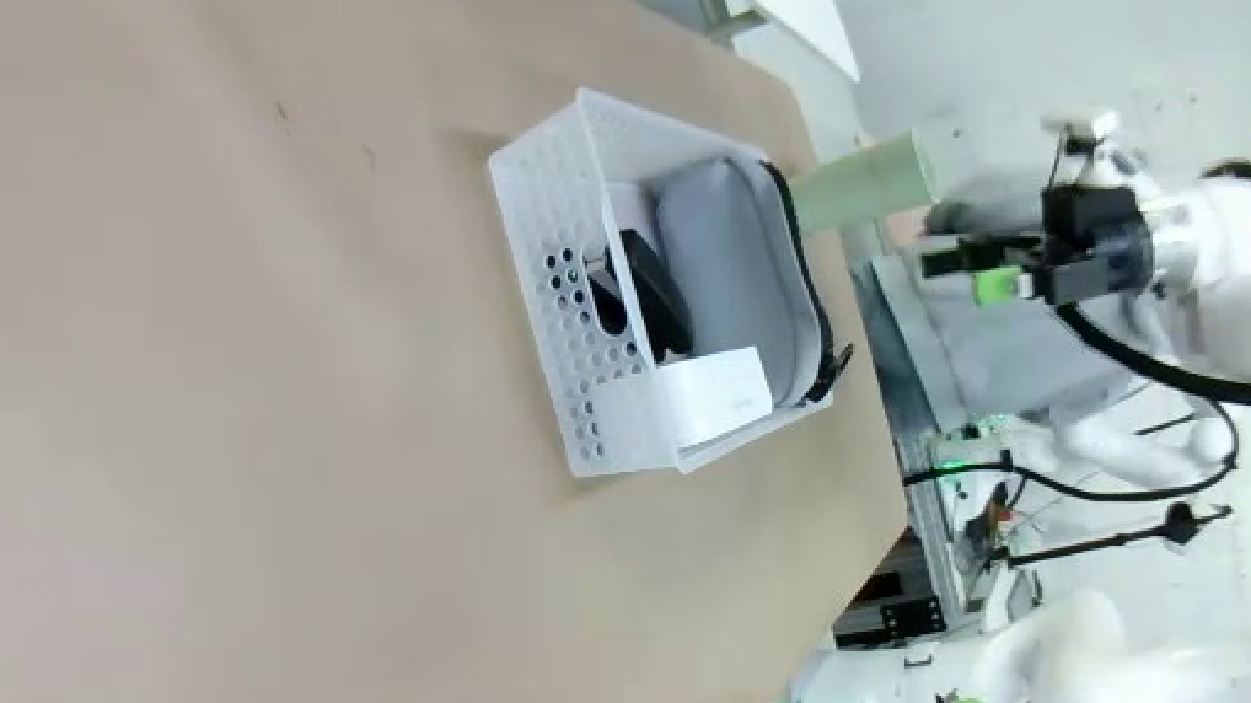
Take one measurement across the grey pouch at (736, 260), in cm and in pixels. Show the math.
Physical size ≈ 18.8 cm
Endpoints: (698, 163), (794, 403)
Apparent size = sqrt((794 - 698)^2 + (403 - 163)^2) = 258 px
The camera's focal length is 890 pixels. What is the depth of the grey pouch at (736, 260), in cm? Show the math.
Depth = focal length * physical size / apparent size = 890 * 18.8 / 258 = 64.9 cm
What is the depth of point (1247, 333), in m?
0.563
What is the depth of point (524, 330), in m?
0.490
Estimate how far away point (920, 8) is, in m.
2.608
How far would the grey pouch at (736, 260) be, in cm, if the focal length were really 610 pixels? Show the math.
Depth = focal length * physical size / apparent size = 610 * 18.8 / 258 = 44.4 cm
